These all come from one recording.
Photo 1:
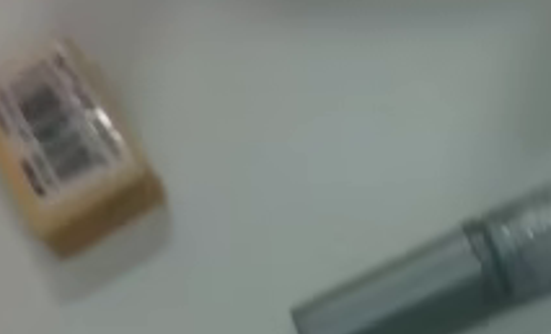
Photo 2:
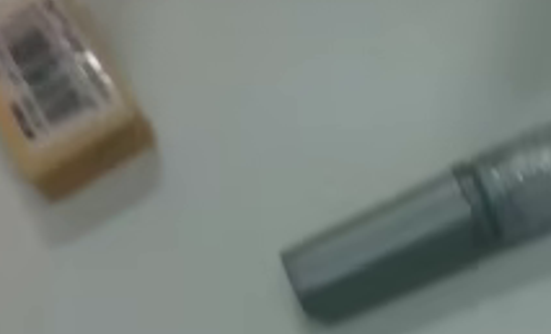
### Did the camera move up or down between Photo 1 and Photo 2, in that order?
down

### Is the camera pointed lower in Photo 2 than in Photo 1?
yes

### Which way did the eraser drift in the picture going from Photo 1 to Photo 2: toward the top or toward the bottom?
toward the top

